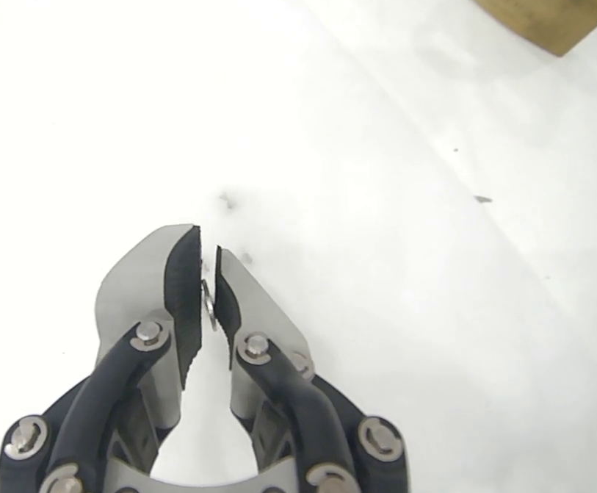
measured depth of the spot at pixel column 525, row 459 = 5.9in
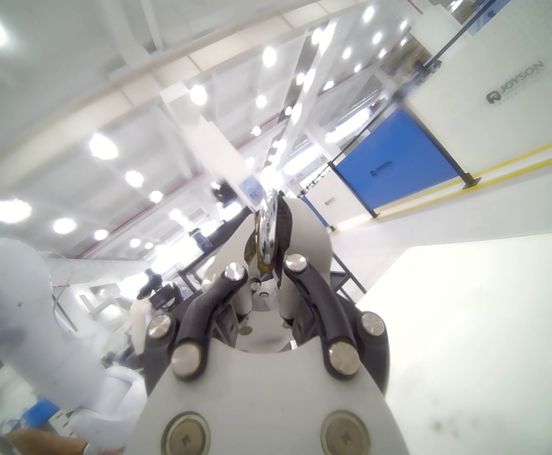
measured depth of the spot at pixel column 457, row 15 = 155.2in
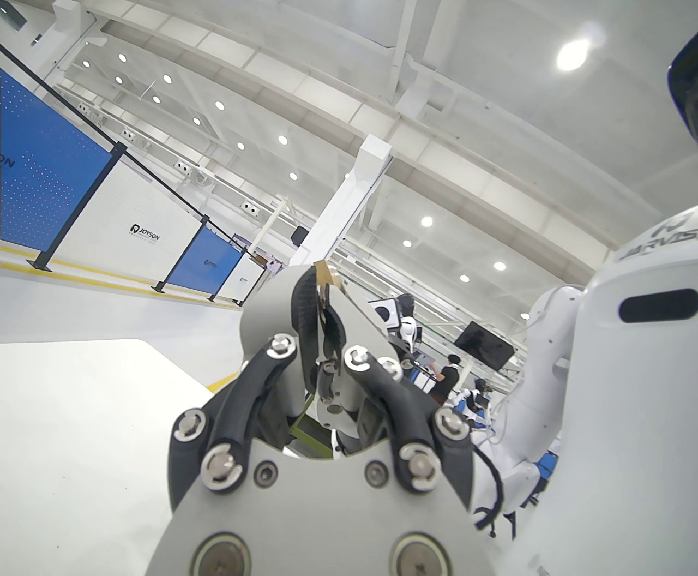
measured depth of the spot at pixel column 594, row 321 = 9.8in
